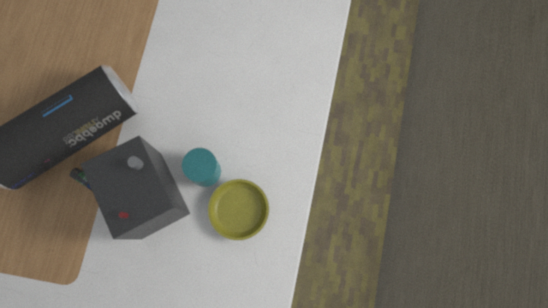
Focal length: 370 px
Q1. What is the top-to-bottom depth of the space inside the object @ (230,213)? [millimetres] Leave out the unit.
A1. 8

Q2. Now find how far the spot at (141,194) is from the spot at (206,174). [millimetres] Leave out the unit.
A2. 59

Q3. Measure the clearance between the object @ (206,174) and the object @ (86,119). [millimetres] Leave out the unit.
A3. 66

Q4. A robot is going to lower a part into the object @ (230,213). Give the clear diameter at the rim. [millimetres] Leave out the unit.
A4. 51

